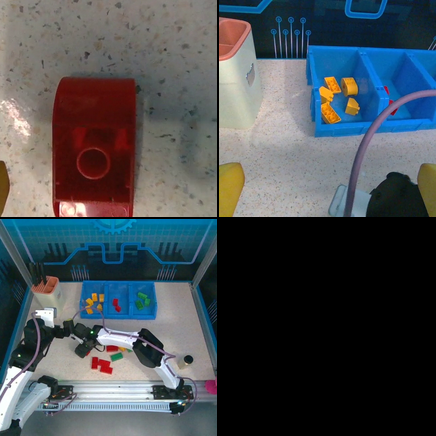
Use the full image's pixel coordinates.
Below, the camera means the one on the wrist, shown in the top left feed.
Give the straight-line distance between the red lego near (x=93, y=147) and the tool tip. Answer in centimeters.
1.2 centimeters in a straight line.
